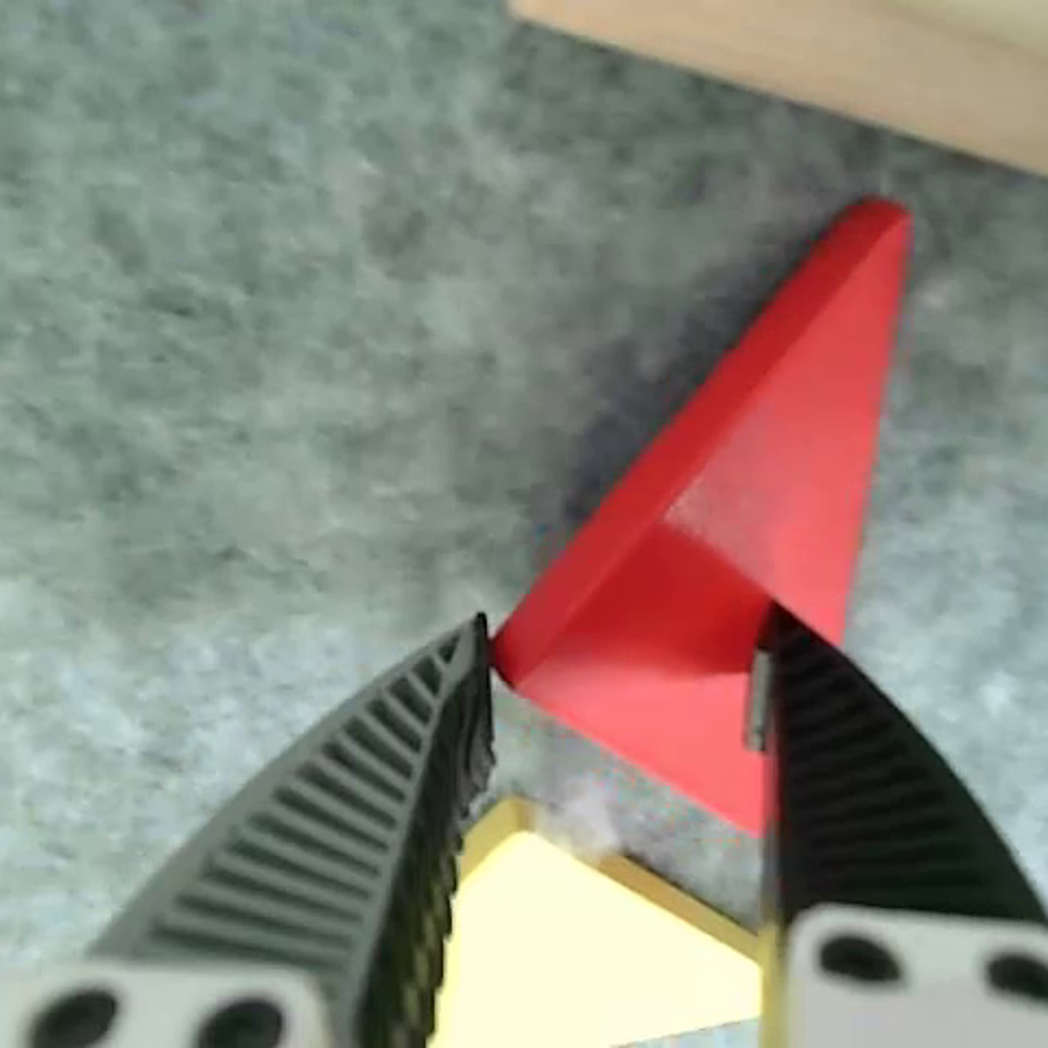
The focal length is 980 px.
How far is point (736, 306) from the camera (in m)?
0.116
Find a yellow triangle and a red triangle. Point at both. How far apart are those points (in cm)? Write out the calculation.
Yellow triangle: pixel (573, 950), depth ≈ 16.0 cm
Red triangle: pixel (734, 518), depth ≈ 11.6 cm
Gap in the image plane ≈ 7.2 cm
Depth gap = 16.0 - 11.6 = 4.4 cm
Distance = √(gap in the image plane² + depth gap²) = √(7.2² + 4.4²) = 8.4 cm
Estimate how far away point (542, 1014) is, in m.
0.165
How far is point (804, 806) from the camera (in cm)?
9.4
